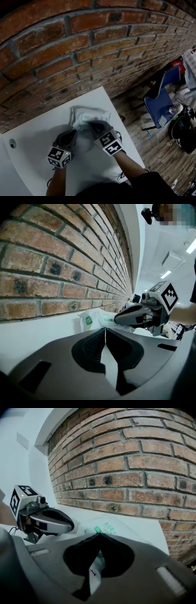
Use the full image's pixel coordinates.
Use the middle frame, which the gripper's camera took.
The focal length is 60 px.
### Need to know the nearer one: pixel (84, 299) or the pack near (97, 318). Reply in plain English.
Should be the pack near (97, 318).

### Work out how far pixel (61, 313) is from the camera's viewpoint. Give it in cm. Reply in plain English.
The camera is 20.0 centimeters from pixel (61, 313).

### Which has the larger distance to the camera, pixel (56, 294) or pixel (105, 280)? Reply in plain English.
I think pixel (105, 280).

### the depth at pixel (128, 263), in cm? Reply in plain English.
64.7 centimeters from the camera.

